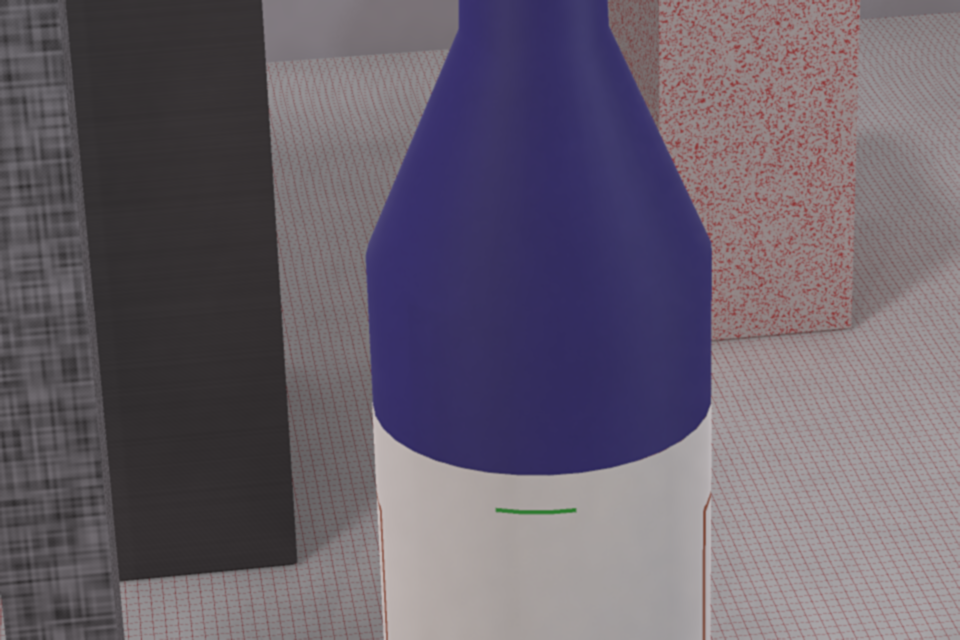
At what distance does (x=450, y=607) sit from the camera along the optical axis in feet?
2.10

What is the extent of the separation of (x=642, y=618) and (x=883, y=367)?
2235 millimetres

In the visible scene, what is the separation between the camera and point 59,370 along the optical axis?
1.75 meters

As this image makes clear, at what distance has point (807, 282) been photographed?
289.5 cm

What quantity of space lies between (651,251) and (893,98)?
9.676 feet

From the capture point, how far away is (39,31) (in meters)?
1.66

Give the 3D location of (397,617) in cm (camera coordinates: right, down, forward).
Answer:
(-1.9, 6.7, 65.9)

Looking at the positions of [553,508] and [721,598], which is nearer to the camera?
[553,508]

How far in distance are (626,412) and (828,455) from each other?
82.23 inches

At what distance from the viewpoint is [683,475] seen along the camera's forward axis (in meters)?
0.64

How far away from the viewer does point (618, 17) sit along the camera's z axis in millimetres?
2977

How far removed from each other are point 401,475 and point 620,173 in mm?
85

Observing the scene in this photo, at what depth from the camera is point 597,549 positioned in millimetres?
630

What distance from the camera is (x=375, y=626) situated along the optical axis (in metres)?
2.43

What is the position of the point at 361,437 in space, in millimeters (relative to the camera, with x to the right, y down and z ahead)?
(-112, 111, 2744)

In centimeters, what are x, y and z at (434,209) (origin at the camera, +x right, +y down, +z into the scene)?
(-1.0, -2.3, 61.3)

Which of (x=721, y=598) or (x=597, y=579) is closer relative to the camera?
(x=597, y=579)

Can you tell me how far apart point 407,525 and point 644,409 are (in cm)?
6.1

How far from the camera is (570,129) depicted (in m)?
0.60
